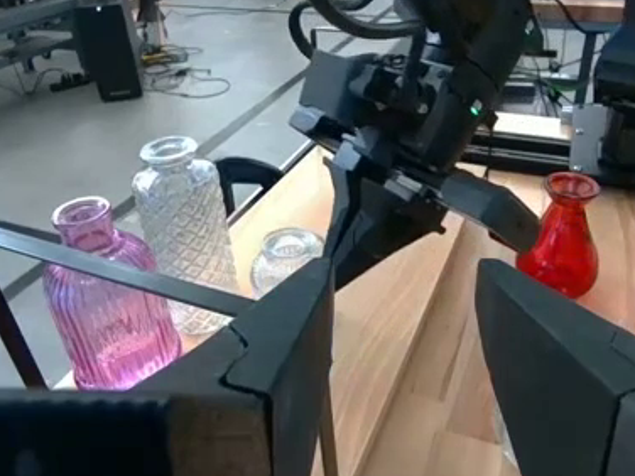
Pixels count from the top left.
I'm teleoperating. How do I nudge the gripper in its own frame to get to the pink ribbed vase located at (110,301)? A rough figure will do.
left by 150 millimetres; down by 105 millimetres; forward by 163 millimetres
